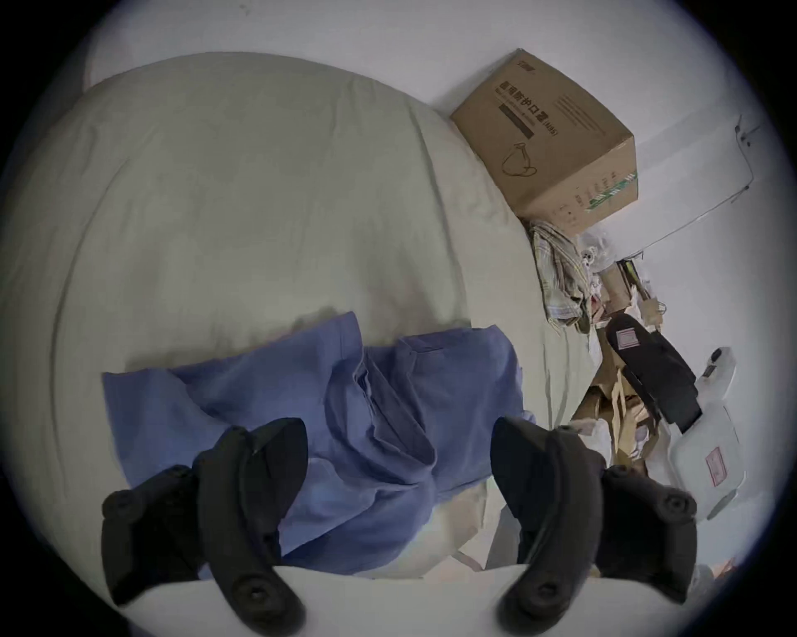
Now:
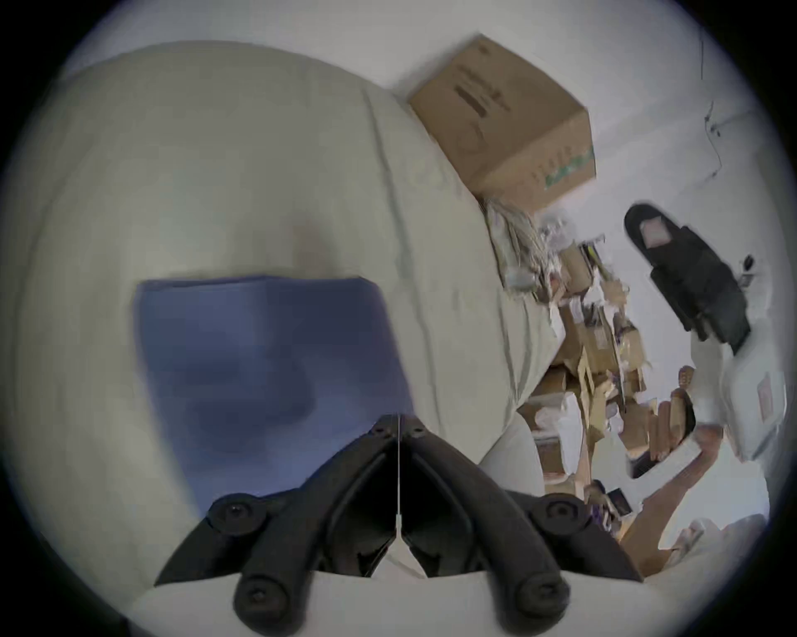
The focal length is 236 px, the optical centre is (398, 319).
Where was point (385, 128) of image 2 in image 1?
[434, 153]
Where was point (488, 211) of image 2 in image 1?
[534, 239]
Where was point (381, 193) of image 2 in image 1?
[438, 232]
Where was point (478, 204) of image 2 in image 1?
[525, 231]
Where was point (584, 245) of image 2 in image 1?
[623, 262]
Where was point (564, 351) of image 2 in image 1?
[600, 376]
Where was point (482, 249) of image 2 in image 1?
[529, 282]
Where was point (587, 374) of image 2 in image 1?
[620, 398]
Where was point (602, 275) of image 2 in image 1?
[640, 294]
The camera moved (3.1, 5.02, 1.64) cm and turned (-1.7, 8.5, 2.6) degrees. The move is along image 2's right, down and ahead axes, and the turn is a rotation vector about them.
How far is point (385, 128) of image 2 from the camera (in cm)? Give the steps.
In image 1: (434, 153)
Lens distortion: too large to triangulate
Depth ≈ 46.3 cm
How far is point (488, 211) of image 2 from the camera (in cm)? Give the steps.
In image 1: (534, 239)
Lens distortion: too large to triangulate
Depth ≈ 64.4 cm
